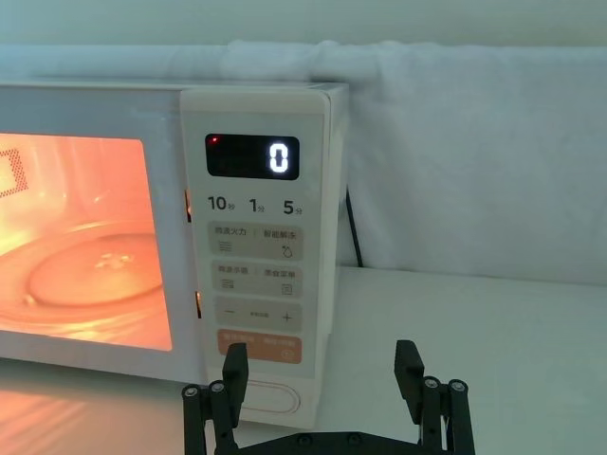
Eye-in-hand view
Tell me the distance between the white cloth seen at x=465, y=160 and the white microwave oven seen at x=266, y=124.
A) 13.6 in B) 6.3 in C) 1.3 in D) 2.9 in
A) 13.6 in
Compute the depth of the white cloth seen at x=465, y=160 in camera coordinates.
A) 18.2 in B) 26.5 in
A) 18.2 in
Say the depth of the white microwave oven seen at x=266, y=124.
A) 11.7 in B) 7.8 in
B) 7.8 in
